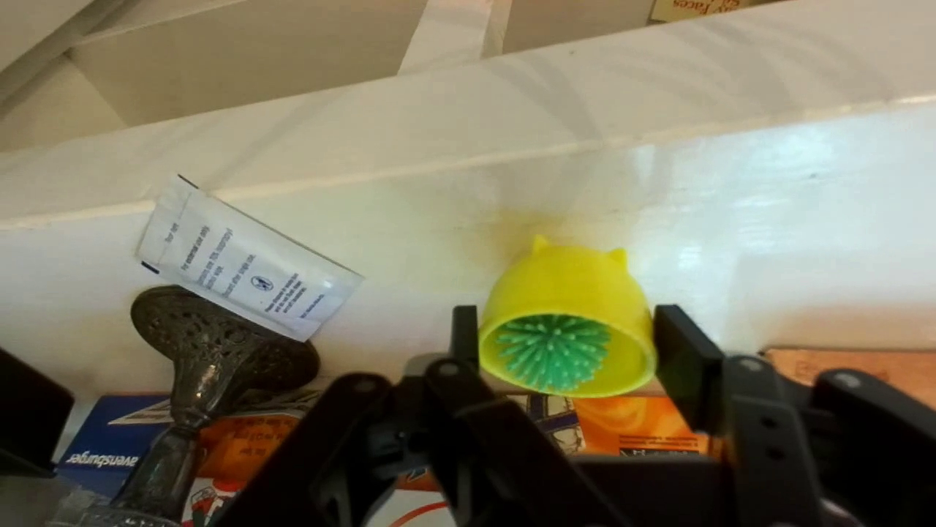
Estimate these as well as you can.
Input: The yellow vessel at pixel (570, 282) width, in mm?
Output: 47 millimetres
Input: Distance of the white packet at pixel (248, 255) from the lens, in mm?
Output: 209 millimetres
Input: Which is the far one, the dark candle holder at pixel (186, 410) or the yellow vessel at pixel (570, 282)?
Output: The dark candle holder
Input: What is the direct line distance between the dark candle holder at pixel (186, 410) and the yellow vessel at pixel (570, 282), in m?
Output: 0.19 metres
